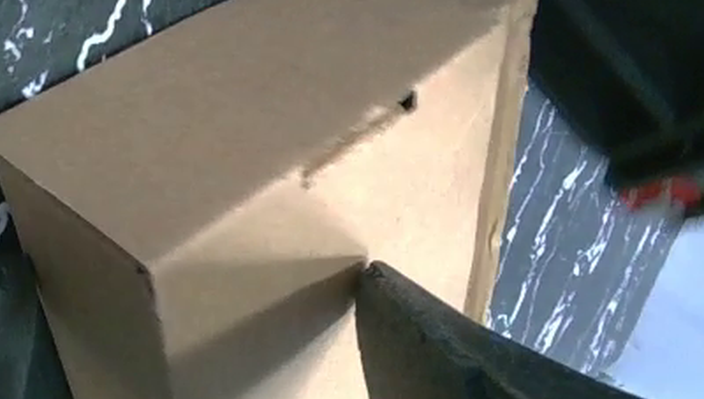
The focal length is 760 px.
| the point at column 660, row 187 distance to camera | 191 mm |
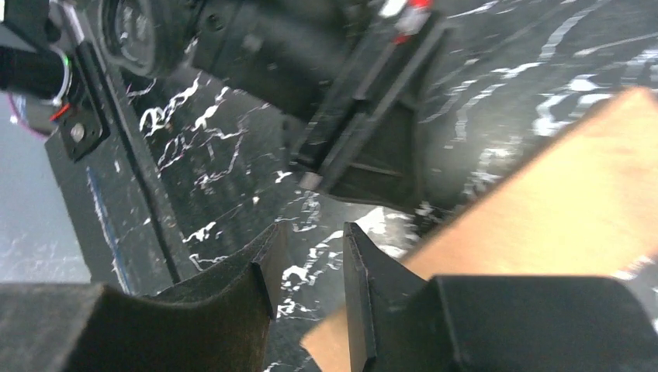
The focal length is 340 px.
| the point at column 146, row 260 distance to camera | 359 mm |
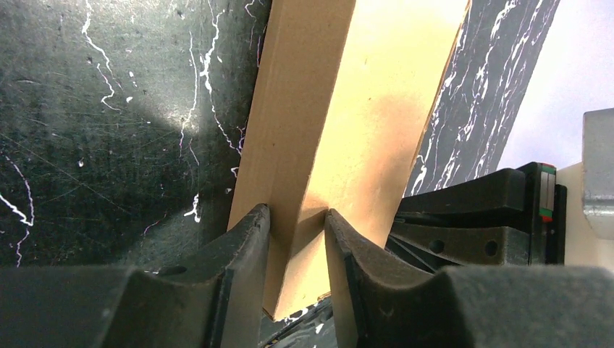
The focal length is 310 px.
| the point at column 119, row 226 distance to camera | 132 mm |
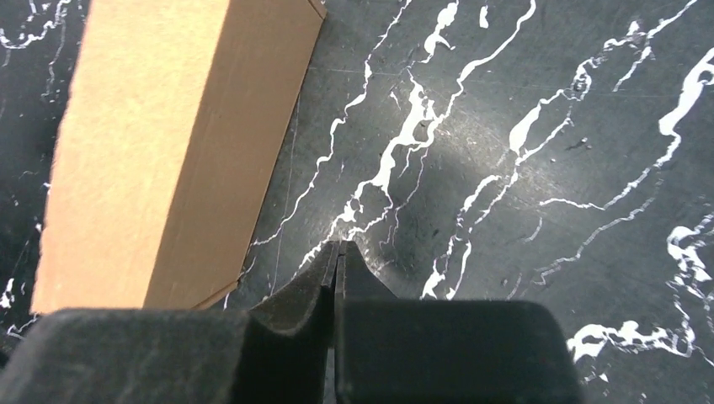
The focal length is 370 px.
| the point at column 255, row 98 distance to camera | 168 mm |
